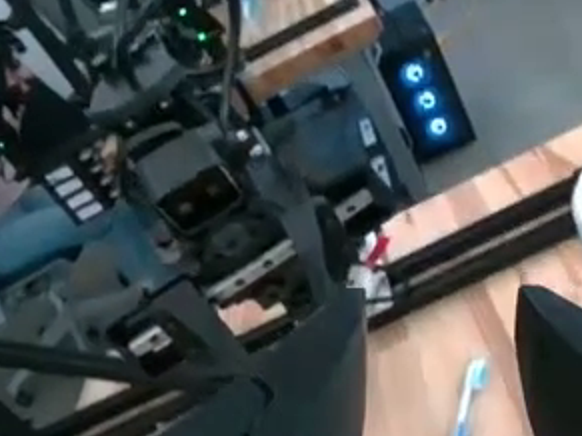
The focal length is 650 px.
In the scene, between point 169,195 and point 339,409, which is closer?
point 339,409

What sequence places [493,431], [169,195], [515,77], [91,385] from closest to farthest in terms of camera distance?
[169,195]
[493,431]
[91,385]
[515,77]

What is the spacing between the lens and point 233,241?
394 mm

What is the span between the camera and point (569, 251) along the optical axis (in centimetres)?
63.4

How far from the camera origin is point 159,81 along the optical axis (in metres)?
0.41

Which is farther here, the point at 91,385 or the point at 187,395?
the point at 91,385

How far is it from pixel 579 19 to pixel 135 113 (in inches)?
113.96

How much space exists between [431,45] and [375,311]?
178.4cm

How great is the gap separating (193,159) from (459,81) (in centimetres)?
272.7

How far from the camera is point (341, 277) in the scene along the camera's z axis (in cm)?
39.1

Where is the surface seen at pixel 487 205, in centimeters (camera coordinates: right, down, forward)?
(23.5, -1.6, 75.5)

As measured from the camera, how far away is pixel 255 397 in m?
0.07

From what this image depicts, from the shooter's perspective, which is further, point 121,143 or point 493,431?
point 493,431

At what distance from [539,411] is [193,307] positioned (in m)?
0.29

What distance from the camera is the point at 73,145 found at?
185.9 cm

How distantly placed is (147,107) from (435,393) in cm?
36.7

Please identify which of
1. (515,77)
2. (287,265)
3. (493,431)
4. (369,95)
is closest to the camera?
(287,265)

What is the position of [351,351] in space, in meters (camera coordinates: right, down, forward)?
(0.008, 0.017, 0.081)

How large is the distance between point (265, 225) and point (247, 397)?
0.32 meters

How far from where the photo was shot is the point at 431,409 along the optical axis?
581 millimetres

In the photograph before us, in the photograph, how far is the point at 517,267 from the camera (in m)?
0.66

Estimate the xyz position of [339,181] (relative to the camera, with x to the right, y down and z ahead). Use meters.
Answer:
(0.030, -0.022, 0.390)

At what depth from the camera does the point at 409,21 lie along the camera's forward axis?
2.41 m
